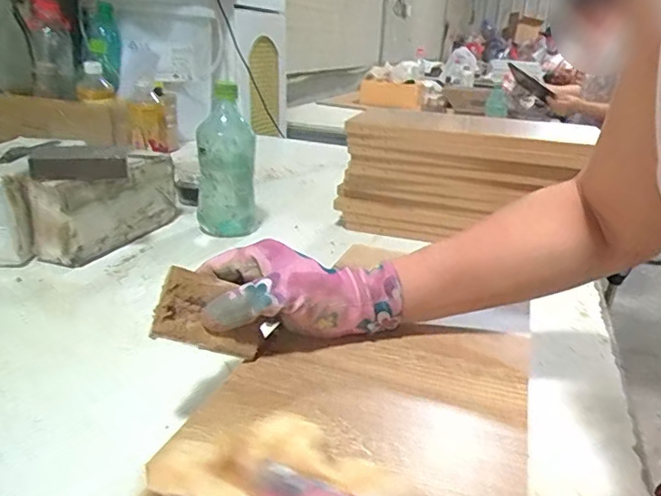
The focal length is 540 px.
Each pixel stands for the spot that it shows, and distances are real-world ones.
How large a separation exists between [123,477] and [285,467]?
16.8cm

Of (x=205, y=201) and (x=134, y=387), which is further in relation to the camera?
(x=205, y=201)

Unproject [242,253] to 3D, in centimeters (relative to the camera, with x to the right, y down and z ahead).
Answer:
(-6.2, 0.4, 38.7)

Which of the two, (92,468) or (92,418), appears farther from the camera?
(92,418)

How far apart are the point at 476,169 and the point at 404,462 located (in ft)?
1.740

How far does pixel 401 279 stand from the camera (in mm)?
395

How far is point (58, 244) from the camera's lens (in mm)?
651

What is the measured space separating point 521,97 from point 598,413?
2.235m

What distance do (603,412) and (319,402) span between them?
253 mm

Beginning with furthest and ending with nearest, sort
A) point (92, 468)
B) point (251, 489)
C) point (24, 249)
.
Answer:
point (24, 249), point (92, 468), point (251, 489)

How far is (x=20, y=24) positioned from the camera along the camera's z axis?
1.194 metres

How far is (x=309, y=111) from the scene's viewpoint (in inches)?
99.94

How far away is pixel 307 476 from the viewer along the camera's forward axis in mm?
236

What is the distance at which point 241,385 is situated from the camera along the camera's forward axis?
1.145 ft

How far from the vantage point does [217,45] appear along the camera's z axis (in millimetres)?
1450

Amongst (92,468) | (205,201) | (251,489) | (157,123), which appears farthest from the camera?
(157,123)

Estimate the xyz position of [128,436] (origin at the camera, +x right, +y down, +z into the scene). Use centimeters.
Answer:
(-14.3, 13.4, 39.2)

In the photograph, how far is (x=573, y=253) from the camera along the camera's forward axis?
1.268ft

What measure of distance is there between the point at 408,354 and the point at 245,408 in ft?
0.420

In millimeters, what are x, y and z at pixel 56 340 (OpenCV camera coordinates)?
(-247, 84, 503)

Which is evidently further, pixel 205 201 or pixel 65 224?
pixel 205 201

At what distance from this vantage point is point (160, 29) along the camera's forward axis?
1.301 meters

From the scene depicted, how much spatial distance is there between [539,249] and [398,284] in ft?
0.351
